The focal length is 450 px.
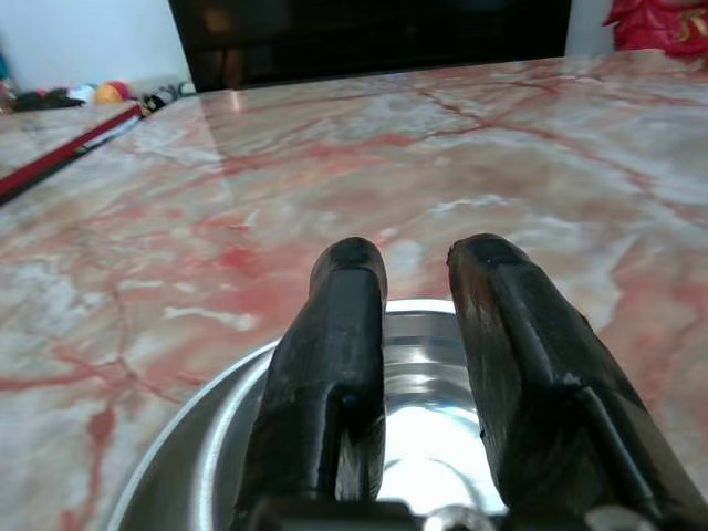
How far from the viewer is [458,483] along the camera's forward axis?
0.165 metres

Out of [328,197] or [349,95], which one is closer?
[328,197]

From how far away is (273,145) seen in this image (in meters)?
0.554

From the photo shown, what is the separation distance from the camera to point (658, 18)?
101.4 centimetres

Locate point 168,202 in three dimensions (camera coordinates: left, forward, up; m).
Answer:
(0.185, 0.445, 0.057)

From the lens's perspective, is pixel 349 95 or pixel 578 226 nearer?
pixel 578 226

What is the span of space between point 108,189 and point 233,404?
409 millimetres

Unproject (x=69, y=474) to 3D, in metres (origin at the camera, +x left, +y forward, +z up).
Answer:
(0.128, 0.200, -0.096)

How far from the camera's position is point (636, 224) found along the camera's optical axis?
12.42 inches

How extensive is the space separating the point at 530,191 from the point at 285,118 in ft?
1.294

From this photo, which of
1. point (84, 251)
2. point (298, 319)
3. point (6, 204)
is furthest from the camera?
point (6, 204)

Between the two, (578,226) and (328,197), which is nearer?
(578,226)

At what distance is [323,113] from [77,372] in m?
0.493

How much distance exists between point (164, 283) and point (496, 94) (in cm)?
51.1

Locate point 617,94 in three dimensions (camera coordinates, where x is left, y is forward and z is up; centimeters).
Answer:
(-33.4, 56.3, 21.0)

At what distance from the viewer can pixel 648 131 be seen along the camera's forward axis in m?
0.454

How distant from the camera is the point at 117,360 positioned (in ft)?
0.851

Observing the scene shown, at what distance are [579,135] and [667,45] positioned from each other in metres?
0.837

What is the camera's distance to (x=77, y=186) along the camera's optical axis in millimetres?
514

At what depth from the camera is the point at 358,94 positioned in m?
0.720

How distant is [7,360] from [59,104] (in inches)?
49.01

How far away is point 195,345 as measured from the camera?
26.3 centimetres

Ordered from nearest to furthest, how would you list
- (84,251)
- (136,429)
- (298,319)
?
(298,319)
(136,429)
(84,251)
